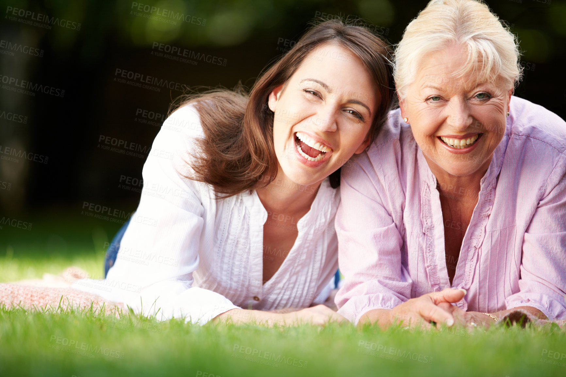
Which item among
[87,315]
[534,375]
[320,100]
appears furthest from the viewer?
[320,100]

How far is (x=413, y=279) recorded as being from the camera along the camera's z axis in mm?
6148

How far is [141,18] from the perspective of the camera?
51.4 feet

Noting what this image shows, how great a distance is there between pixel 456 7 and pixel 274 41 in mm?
9984

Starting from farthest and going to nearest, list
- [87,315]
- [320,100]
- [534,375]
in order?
[320,100], [87,315], [534,375]

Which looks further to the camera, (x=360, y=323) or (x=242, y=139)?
(x=242, y=139)

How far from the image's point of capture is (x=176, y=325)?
14.7 feet

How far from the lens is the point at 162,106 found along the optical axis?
60.4ft

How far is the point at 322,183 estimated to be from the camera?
6.73 meters

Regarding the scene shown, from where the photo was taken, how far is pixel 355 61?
232 inches

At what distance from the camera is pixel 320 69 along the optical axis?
5898 mm

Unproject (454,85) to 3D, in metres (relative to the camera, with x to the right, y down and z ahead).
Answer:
(0.82, -0.49, 5.24)

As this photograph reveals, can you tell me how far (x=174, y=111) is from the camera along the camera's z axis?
698 cm

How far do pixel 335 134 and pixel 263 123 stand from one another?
71 cm

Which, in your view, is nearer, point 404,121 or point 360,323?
point 360,323

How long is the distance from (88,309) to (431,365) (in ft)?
7.95

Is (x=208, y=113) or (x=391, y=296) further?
(x=208, y=113)

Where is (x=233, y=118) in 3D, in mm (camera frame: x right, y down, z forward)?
(-313, -441, 6949)

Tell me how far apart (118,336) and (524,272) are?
2.60 m

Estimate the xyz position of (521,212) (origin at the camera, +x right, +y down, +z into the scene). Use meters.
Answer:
(1.25, 0.13, 5.79)

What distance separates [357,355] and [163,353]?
653 millimetres

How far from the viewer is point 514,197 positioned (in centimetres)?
587

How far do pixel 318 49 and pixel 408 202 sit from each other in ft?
3.21
